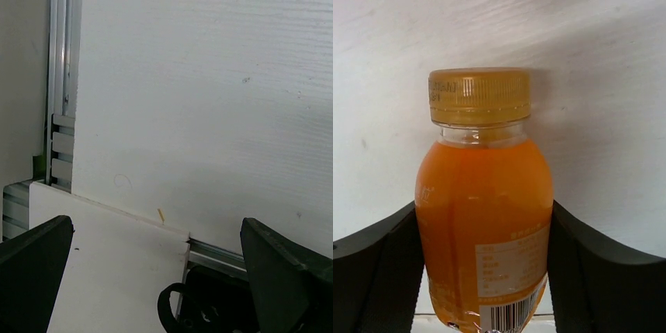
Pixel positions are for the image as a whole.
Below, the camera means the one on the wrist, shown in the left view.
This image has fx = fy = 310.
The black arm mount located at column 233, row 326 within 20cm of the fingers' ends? yep
